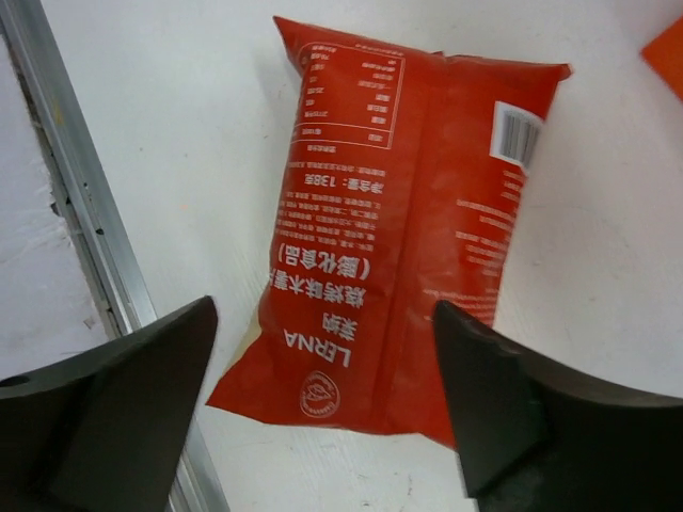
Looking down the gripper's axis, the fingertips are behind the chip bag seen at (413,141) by 11cm.
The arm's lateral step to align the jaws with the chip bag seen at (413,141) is 4cm right.
